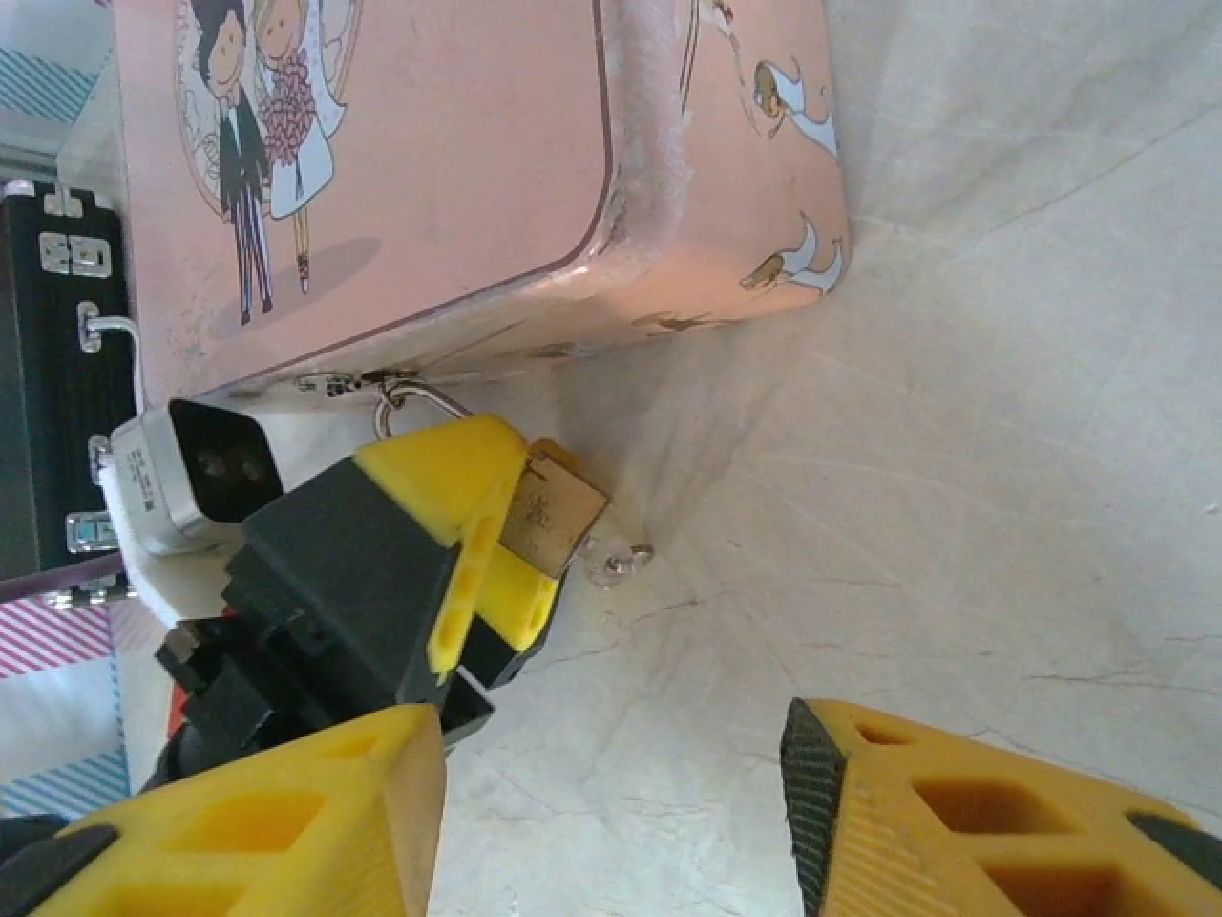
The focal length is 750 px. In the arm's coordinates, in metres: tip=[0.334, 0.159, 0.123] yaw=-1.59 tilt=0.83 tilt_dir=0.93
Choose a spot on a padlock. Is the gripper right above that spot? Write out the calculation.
Padlock: at (556, 512)
Going straight down, the gripper lands at: (928, 600)
Offset right in the picture ≈ -0.102 m
Offset up in the picture ≈ 0.017 m
Picture right, in the arm's axes = (cos(yaw), sin(yaw)) = (cos(-1.59), sin(-1.59)) = (-0.019, -1.000)
Picture up, in the arm's axes = (-sin(yaw), cos(yaw)) = (1.000, -0.019)
Move = offset right * picture right + offset up * picture up = -0.102 * (-0.019, -1.000) + 0.017 * (1.000, -0.019) = (0.019, 0.102) m
New position = tip + move = (0.334, 0.159) + (0.019, 0.102) = (0.353, 0.261) m
Distance to move = sqrt(0.019^2 + 0.102^2) = 0.104 m
Lined up (within 0.02 m)? 0.104 >= 0.02, so no
